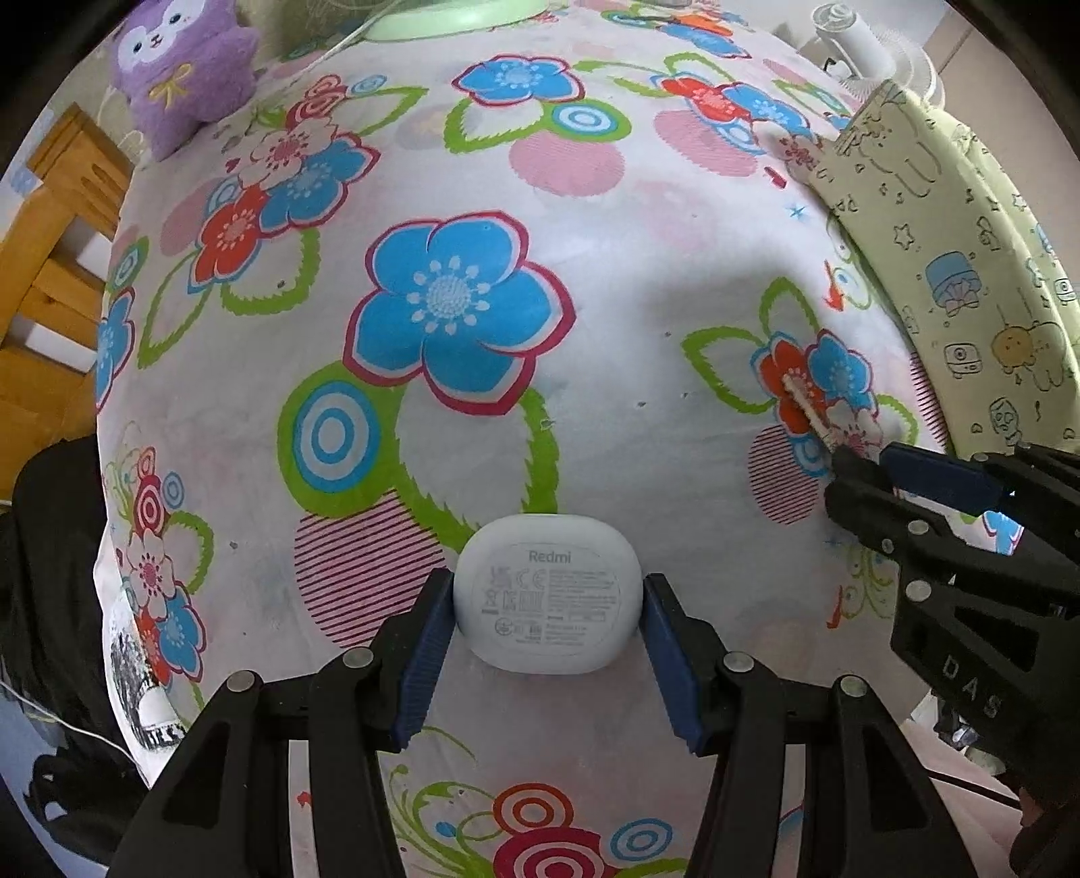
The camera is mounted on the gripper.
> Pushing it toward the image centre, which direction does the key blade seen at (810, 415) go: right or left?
left
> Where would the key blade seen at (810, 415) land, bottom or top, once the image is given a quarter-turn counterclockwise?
top
